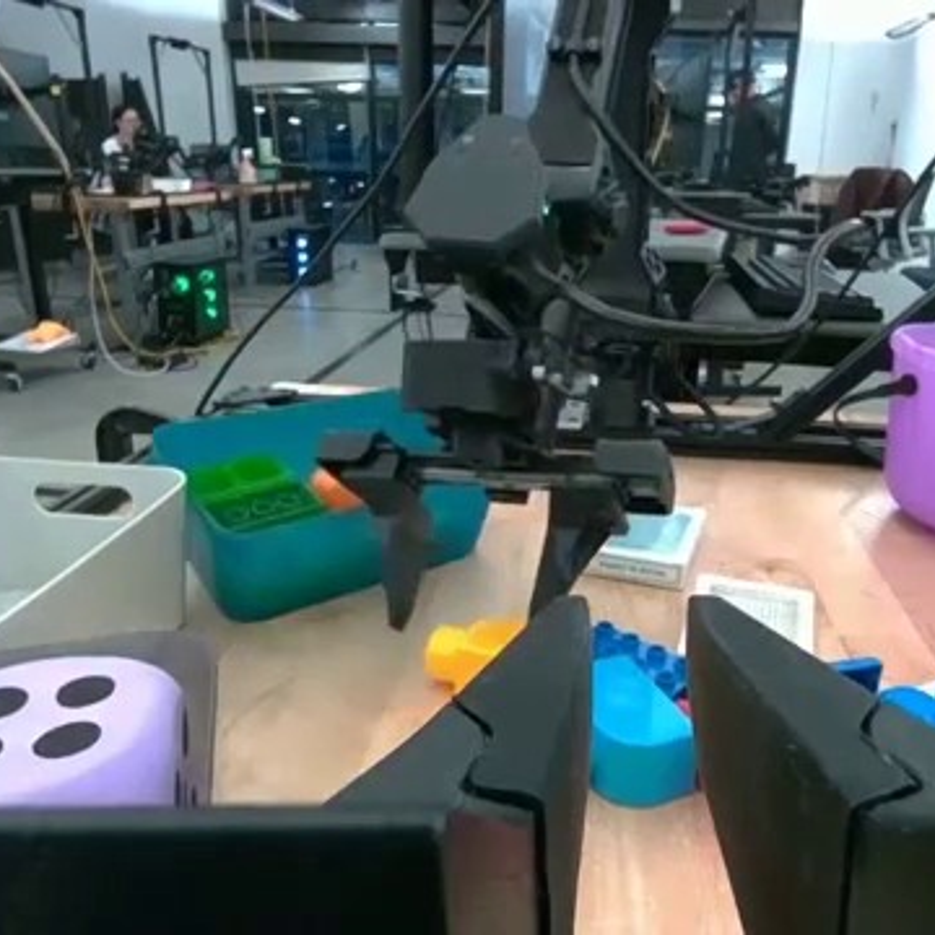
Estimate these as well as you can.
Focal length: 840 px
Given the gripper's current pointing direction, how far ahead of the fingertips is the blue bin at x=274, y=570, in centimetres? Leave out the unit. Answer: 31.3
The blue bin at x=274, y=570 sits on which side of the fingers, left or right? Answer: left
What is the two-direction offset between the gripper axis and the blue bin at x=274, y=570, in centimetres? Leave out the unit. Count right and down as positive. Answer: [-16.3, 14.8]
